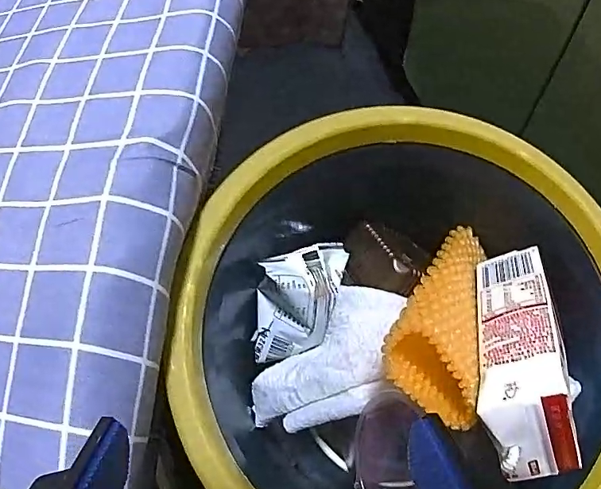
the surface at (x=385, y=198) camera range:
28.4 cm
the surface at (x=435, y=454) range from camera:
9.6 cm
distance camera to the surface at (x=335, y=471):
29.3 cm
distance from the surface at (x=435, y=454) to the surface at (x=335, y=471):
22.2 cm
camera-to-surface at (x=440, y=350) distance:
19.0 cm
the surface at (x=137, y=362) observed depth:
15.6 cm
